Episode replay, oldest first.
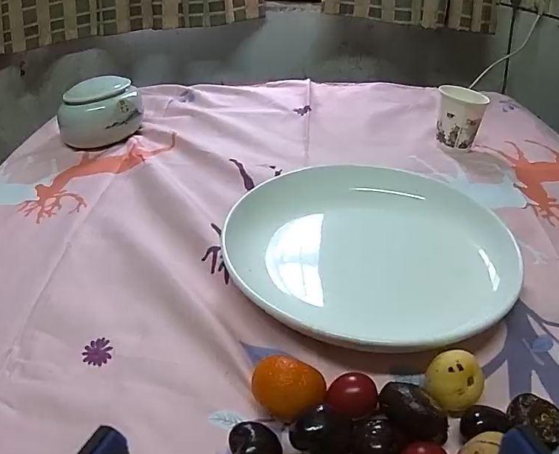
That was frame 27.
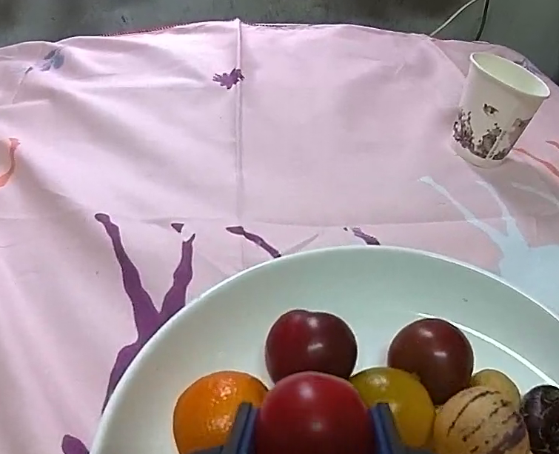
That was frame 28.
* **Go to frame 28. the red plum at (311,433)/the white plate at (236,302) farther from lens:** The white plate.
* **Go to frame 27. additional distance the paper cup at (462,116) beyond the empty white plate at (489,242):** 6.8 inches.
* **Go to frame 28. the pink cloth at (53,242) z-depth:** 10.5 inches.
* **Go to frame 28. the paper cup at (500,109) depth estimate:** 12.6 inches.
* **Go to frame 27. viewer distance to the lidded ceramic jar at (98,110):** 24.2 inches.
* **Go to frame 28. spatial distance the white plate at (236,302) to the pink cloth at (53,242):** 5.6 inches.
